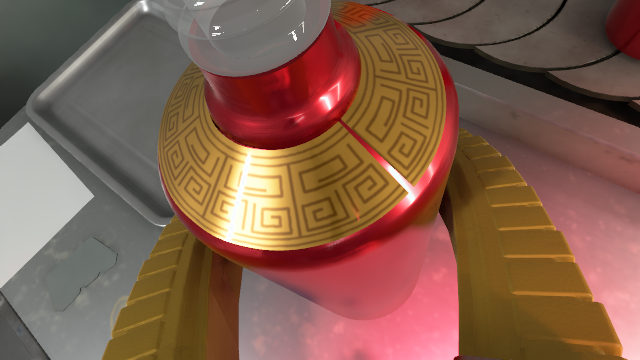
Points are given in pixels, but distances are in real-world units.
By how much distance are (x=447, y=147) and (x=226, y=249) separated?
0.056 meters

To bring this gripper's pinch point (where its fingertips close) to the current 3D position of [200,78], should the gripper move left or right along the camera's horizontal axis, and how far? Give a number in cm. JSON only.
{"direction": "left", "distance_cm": 3.8}

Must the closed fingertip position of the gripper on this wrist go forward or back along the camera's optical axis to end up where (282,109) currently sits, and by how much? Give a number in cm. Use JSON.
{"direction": "back", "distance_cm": 9.8}

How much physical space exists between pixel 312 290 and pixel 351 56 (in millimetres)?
70

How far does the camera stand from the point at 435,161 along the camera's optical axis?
8.0 cm

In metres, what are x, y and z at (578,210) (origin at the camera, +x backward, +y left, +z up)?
(-0.328, -0.237, -0.028)

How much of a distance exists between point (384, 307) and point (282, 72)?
0.160m

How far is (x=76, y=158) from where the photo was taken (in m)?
0.454

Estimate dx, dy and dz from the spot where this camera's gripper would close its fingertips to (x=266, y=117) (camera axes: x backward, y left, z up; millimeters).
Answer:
(96, 17, 14)

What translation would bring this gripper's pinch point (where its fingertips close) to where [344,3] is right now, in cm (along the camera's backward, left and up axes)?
(6.5, 0.0, 5.2)

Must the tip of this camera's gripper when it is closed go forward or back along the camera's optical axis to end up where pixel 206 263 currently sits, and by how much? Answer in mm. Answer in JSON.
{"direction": "back", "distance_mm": 61}

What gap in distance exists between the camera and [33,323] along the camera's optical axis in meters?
0.390

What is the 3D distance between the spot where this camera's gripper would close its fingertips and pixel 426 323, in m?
0.211

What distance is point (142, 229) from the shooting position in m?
0.412

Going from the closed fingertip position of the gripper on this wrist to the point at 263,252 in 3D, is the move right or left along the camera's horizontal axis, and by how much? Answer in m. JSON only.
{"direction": "left", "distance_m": 0.019}

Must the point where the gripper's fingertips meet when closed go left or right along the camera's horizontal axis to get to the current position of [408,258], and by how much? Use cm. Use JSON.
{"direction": "right", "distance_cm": 2.2}

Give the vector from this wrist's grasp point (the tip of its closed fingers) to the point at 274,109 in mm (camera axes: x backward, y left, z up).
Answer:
(98, 16, 15)

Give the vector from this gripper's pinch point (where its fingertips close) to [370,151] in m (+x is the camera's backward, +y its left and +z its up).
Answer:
(0.091, -0.004, 0.008)

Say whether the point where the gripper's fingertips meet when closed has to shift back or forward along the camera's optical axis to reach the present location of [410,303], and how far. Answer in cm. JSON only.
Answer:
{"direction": "forward", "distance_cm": 15.5}

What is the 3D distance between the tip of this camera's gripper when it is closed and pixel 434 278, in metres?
0.208
